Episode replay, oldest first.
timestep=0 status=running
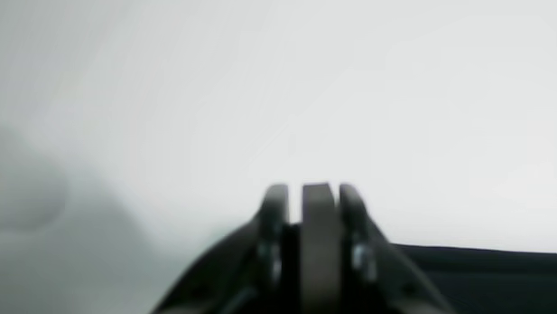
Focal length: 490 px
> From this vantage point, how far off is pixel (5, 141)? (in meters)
0.280 meters.
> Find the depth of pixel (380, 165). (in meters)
0.230 meters.
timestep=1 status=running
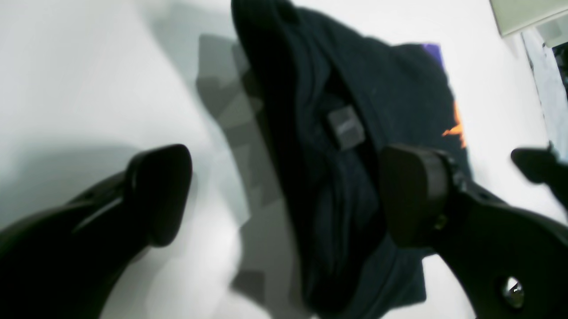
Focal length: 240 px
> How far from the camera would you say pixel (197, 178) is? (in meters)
0.146 meters.
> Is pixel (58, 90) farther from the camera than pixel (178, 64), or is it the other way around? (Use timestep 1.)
Pixel (178, 64).
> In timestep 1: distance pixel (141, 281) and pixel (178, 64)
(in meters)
0.127 meters.
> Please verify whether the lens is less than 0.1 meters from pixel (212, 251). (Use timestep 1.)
No.
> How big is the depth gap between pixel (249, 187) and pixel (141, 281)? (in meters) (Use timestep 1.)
0.038 meters.
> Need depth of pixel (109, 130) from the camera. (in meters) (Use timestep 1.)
0.127 meters.
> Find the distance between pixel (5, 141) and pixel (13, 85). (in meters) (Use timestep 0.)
0.034 meters.
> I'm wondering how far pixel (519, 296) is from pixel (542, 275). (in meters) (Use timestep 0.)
0.013 meters.
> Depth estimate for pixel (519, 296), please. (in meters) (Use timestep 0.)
0.197 meters.
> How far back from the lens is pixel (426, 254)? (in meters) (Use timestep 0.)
0.211 meters.
